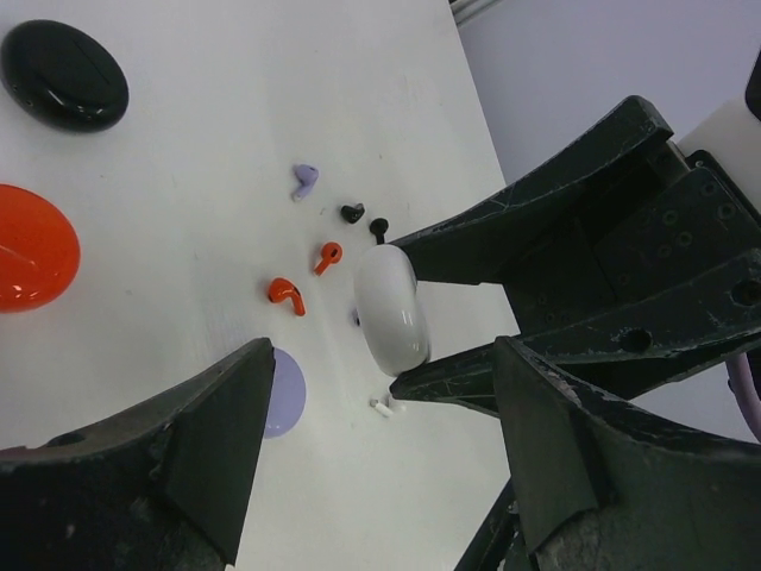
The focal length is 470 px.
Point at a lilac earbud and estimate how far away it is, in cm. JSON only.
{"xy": [307, 175], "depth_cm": 33.8}
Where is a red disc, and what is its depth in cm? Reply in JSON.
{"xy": [38, 238], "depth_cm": 17.4}
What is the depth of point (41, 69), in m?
0.19
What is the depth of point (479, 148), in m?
0.71
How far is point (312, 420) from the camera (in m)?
0.29
